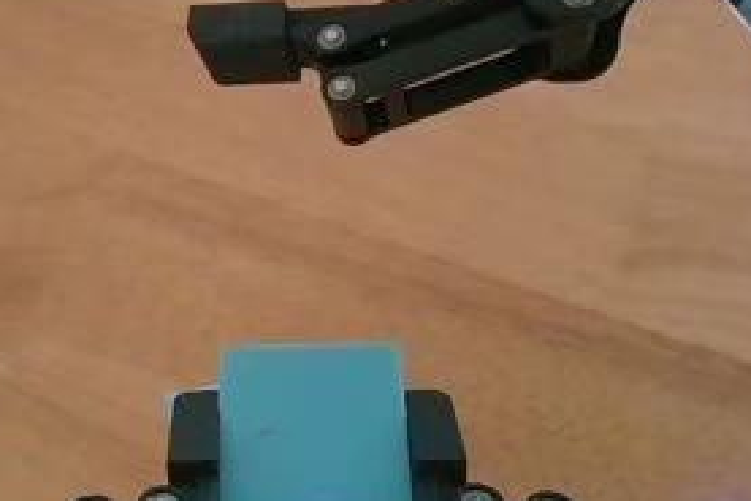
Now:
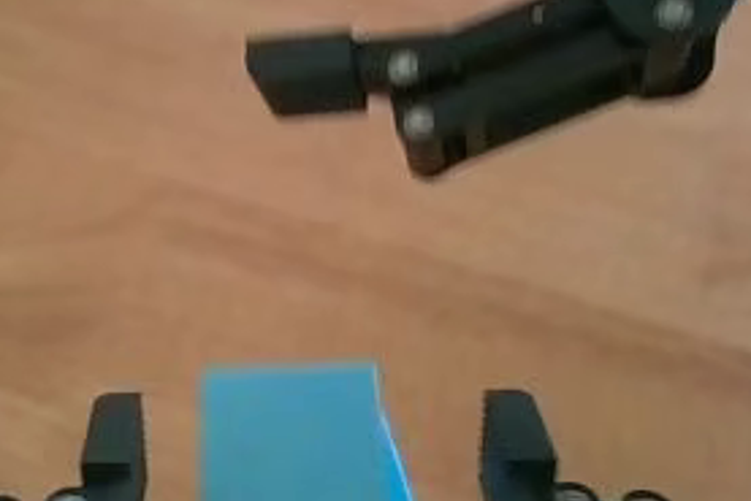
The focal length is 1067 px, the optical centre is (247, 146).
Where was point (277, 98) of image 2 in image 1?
[215, 63]
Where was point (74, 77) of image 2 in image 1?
[38, 51]
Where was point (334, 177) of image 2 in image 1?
[282, 156]
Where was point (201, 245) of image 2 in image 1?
[151, 215]
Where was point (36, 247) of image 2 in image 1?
out of view
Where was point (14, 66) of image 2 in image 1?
out of view
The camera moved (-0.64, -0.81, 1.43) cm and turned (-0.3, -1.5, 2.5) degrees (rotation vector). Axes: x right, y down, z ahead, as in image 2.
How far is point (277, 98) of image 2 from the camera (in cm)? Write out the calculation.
Same point in image 1: (215, 63)
Lens distortion: small
With the camera's turn undone = (215, 63) rotated by (0.3, 1.5, -2.5) degrees = (239, 58)
Shift in y = 58 − 98 = -40 px
Pixels from centre = 58 − 146 = -88 px
Depth = (focal length × move down − pixels from centre × move ahead) ÷ shift = (1067 × (-0.81) − (-88) × 1.43) ÷ (-40) = (-864.27 − (-125.84)) ÷ (-40) = -738.43 ÷ (-40) = 18.5 cm
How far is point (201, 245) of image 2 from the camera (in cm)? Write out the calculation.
Same point in image 1: (151, 215)
Lens distortion: small
With the camera's turn undone = (151, 215) rotated by (0.3, 1.5, -2.5) degrees = (182, 213)
Shift in y = 213 − 245 = -32 px
Pixels from centre = 213 − 146 = 67 px
Depth = (focal length × move down − pixels from centre × move ahead) ÷ shift = (1067 × (-0.81) − 67 × 1.43) ÷ (-32) = (-864.27 − 95.81) ÷ (-32) = -960.08 ÷ (-32) = 30.0 cm
